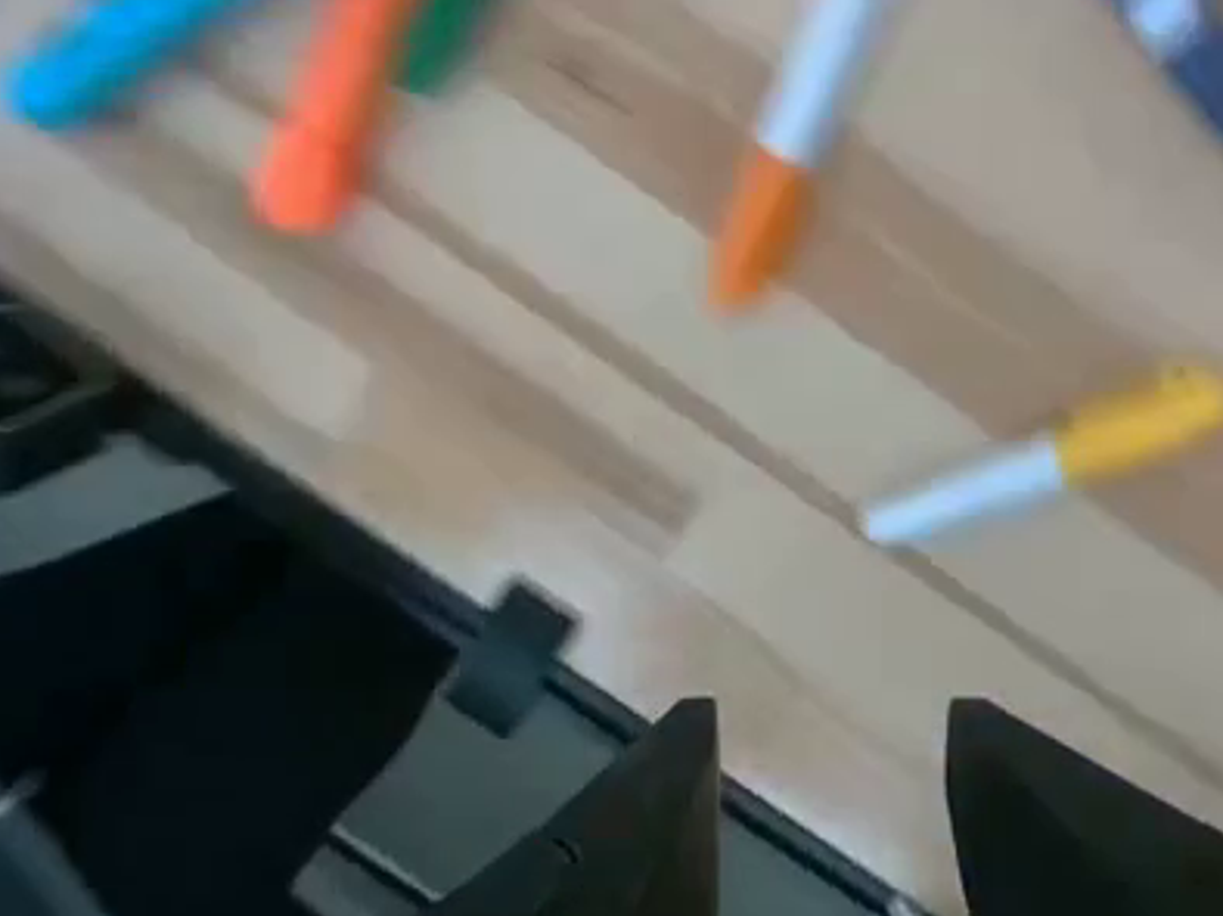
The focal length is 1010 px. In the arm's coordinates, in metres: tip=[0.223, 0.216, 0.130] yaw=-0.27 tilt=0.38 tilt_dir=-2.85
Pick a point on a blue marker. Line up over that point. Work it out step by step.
Blue marker: at (119, 45)
Where the gripper would land: (988, 324)
Offset right in the picture: about -0.212 m
Offset up in the picture: about 0.051 m
Picture right, in the arm's axes = (cos(yaw), sin(yaw)) = (cos(-0.27), sin(-0.27)) = (0.964, -0.267)
Picture up, in the arm's axes = (-sin(yaw), cos(yaw)) = (0.267, 0.964)
Move = offset right * picture right + offset up * picture up = -0.212 * (0.964, -0.267) + 0.051 * (0.267, 0.964) = (-0.191, 0.106) m
Goal = tip + move = (0.223, 0.216) + (-0.191, 0.106) = (0.032, 0.322) m
Distance to move = sqrt((-0.191)^2 + 0.106^2) = 0.218 m
Already lined up (within 0.02 m)? 0.218 >= 0.02, so no
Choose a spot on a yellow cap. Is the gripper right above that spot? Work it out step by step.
Yellow cap: at (1146, 420)
Where the gripper would land: (988, 324)
Offset right in the picture: about 0.037 m
Offset up in the picture: about -0.016 m
Picture right, in the arm's axes = (cos(yaw), sin(yaw)) = (cos(-0.27), sin(-0.27)) = (0.964, -0.267)
Picture up, in the arm's axes = (-sin(yaw), cos(yaw)) = (0.267, 0.964)
Move = offset right * picture right + offset up * picture up = 0.037 * (0.964, -0.267) + (-0.016) * (0.267, 0.964) = (0.031, -0.025) m
Goal = tip + move = (0.223, 0.216) + (0.031, -0.025) = (0.254, 0.191) m
Distance to move = sqrt(0.031^2 + (-0.025)^2) = 0.040 m
Lined up (within 0.02 m)? 0.040 >= 0.02, so no
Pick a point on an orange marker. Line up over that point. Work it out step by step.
Orange marker: at (336, 119)
Where the gripper would land: (988, 324)
Offset right in the picture: about -0.155 m
Offset up in the picture: about 0.037 m
Picture right, in the arm's axes = (cos(yaw), sin(yaw)) = (cos(-0.27), sin(-0.27)) = (0.964, -0.267)
Picture up, in the arm's axes = (-sin(yaw), cos(yaw)) = (0.267, 0.964)
Move = offset right * picture right + offset up * picture up = -0.155 * (0.964, -0.267) + 0.037 * (0.267, 0.964) = (-0.140, 0.077) m
Goal = tip + move = (0.223, 0.216) + (-0.140, 0.077) = (0.083, 0.293) m
Distance to move = sqrt((-0.140)^2 + 0.077^2) = 0.160 m
Already lined up (within 0.02 m)? 0.160 >= 0.02, so no
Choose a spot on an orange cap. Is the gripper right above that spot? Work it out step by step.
Orange cap: at (783, 156)
Where the gripper would land: (988, 324)
Offset right in the picture: about -0.047 m
Offset up in the picture: about 0.034 m
Picture right, in the arm's axes = (cos(yaw), sin(yaw)) = (cos(-0.27), sin(-0.27)) = (0.964, -0.267)
Picture up, in the arm's axes = (-sin(yaw), cos(yaw)) = (0.267, 0.964)
Move = offset right * picture right + offset up * picture up = -0.047 * (0.964, -0.267) + 0.034 * (0.267, 0.964) = (-0.036, 0.045) m
Goal = tip + move = (0.223, 0.216) + (-0.036, 0.045) = (0.187, 0.261) m
Distance to move = sqrt((-0.036)^2 + 0.045^2) = 0.058 m
Lined up (within 0.02 m)? 0.058 >= 0.02, so no
